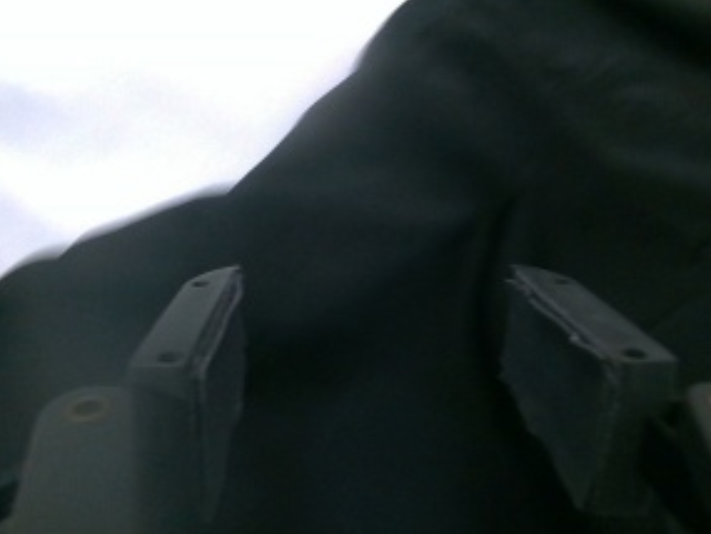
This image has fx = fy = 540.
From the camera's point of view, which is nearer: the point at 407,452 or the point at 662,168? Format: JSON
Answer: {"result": "point at 407,452"}
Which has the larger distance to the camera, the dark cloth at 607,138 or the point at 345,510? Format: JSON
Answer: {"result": "dark cloth at 607,138"}
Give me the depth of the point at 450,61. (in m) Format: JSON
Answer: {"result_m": 0.207}
